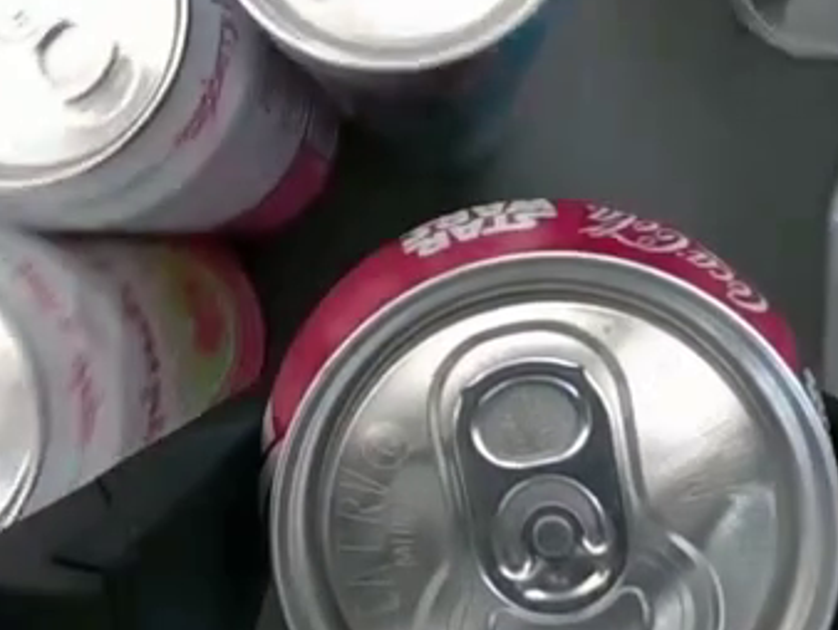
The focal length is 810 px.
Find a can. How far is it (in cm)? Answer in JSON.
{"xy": [561, 514], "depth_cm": 7.7}
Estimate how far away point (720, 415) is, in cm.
7.8
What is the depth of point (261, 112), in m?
0.144
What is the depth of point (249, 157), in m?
0.151
